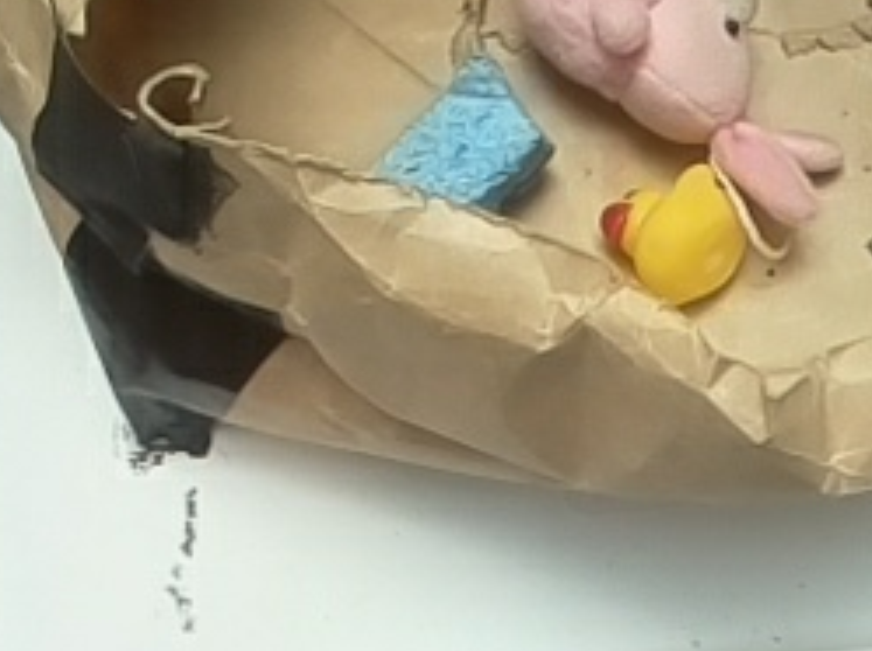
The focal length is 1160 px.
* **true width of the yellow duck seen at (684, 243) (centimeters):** 2.8
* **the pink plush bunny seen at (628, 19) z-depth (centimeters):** 26.8
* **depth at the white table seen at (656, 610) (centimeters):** 29.0
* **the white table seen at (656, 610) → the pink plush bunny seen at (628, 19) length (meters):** 0.142
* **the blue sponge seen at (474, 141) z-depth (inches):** 10.9
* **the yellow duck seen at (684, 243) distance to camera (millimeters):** 281
